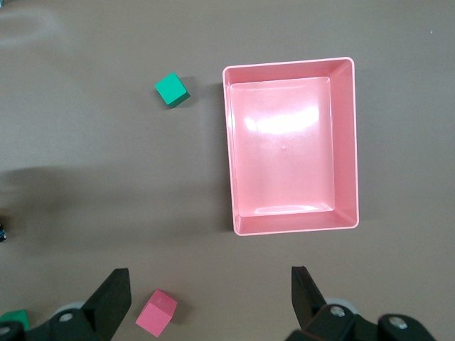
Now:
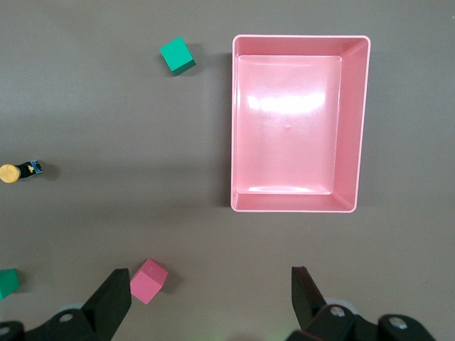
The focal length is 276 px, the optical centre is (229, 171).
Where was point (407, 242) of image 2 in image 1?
[417, 253]
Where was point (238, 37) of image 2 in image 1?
[227, 68]
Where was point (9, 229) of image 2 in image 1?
[18, 270]
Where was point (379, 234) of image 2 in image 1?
[387, 246]
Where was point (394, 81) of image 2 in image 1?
[382, 95]
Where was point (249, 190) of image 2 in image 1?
[251, 212]
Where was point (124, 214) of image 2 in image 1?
[130, 246]
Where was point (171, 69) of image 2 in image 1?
[167, 102]
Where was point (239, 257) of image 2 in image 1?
[248, 281]
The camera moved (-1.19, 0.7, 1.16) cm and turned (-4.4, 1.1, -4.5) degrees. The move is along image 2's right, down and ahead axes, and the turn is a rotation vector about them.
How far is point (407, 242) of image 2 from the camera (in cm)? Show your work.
Same point in image 1: (417, 253)
Lens distortion: small
Without the rotation = (417, 253) rotated by (4.4, -1.1, 4.5) degrees = (400, 243)
Disparity in x = 400 - 407 = -7 px, too small to triangulate
Depth by eye ≈ 64.1 cm
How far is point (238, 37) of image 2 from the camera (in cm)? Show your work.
Same point in image 1: (227, 68)
Lens distortion: small
Without the rotation = (227, 68) rotated by (4.4, -1.1, 4.5) degrees = (231, 43)
Disparity in x = 231 - 238 = -7 px, too small to triangulate
Depth by eye ≈ 48.2 cm
